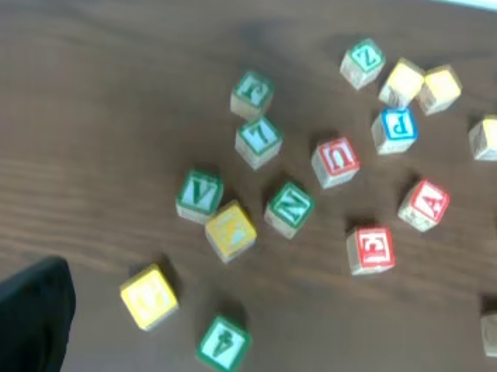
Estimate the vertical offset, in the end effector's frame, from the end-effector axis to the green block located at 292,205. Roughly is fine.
down 0.15 metres
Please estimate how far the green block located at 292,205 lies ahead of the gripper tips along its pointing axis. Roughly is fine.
0.23 metres
